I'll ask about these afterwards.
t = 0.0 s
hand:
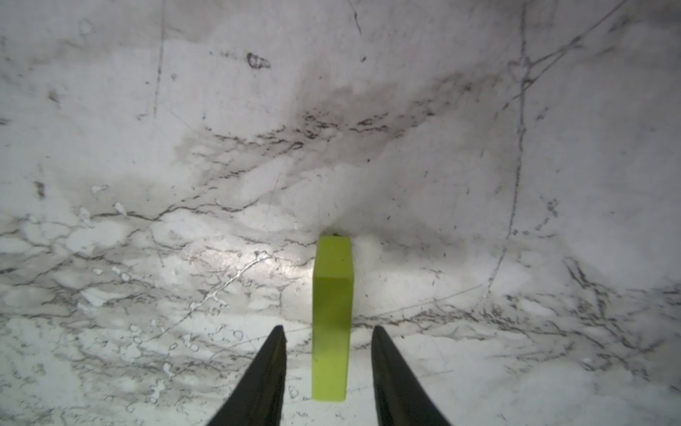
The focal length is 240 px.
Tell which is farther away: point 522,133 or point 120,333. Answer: Point 120,333.
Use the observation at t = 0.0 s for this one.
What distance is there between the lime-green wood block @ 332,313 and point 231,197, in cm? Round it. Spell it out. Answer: Six centimetres.
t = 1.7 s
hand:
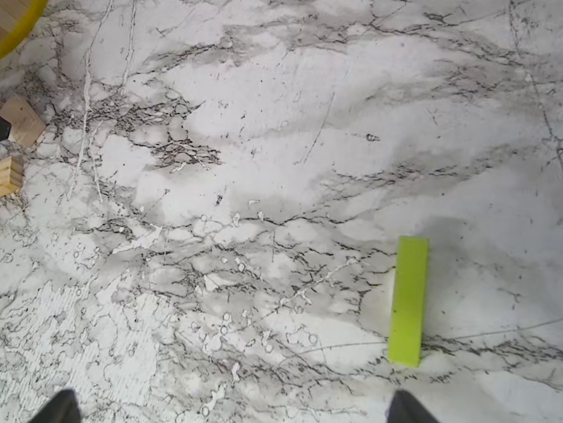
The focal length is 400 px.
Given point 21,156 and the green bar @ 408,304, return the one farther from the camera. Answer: Point 21,156.
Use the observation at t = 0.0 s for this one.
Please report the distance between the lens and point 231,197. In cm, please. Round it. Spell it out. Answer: Eleven centimetres.
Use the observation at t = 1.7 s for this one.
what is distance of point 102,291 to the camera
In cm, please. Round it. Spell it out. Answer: Thirty-one centimetres.
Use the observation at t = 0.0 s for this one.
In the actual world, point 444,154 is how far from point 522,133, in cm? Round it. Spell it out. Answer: Three centimetres.
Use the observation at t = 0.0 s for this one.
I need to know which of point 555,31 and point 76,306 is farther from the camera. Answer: Point 76,306.
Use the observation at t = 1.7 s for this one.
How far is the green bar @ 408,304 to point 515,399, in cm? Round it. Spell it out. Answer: Seven centimetres.
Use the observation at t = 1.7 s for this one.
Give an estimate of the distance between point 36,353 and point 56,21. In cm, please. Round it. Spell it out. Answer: Thirty-four centimetres.
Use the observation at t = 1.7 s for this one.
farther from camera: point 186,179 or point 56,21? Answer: Point 56,21.
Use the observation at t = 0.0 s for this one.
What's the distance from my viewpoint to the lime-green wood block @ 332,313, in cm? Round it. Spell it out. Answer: Nine centimetres.
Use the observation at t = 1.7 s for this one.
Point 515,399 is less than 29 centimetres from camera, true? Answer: Yes.
